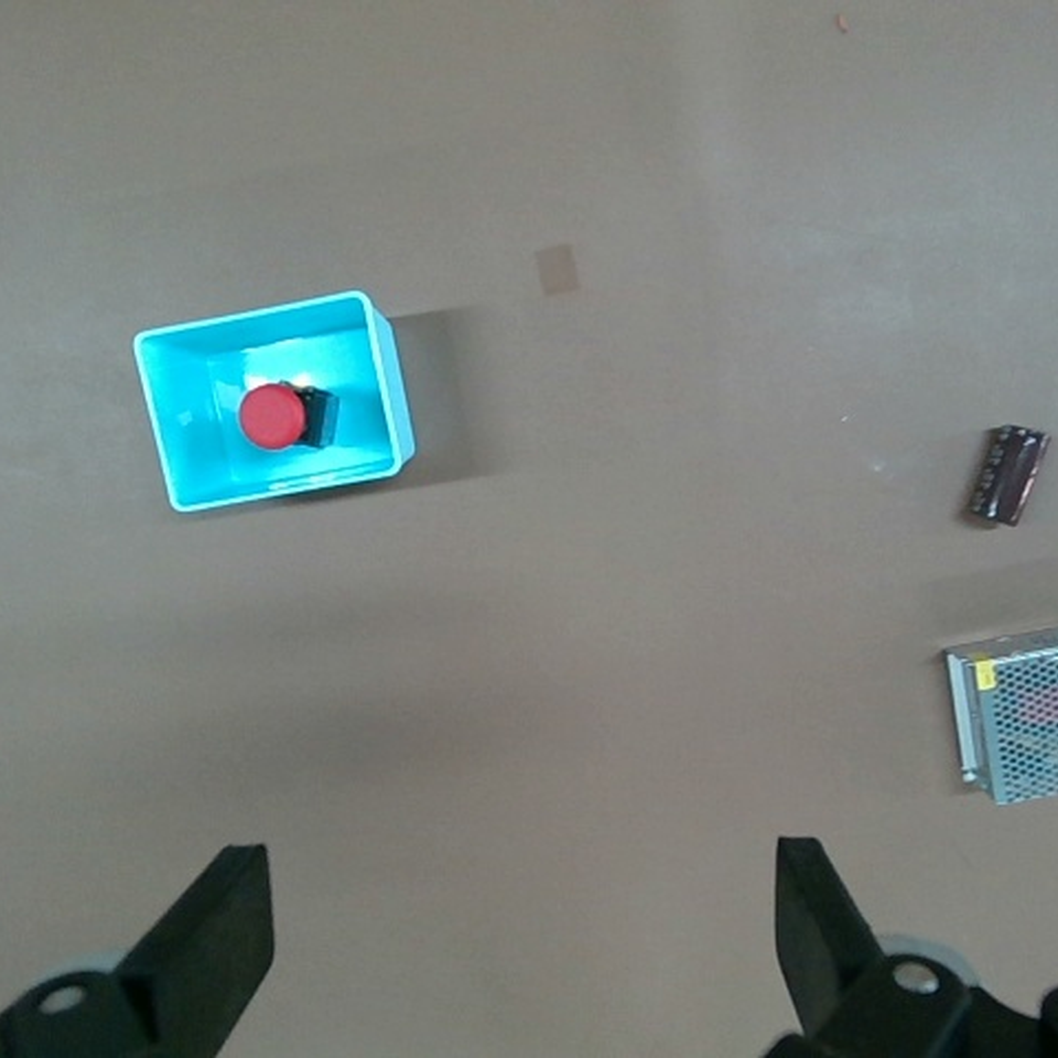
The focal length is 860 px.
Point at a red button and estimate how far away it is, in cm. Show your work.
Location: (274, 413)
Endpoints: (241, 416), (305, 416)
Apparent size = 305 - 241 = 64 px
Real size ≈ 3.7 cm
Depth = focal length * real size / apparent size = 860 * 3.7 / 64 = 49.7 cm
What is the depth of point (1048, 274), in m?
0.541
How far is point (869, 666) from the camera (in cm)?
58.3
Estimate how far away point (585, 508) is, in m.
0.575
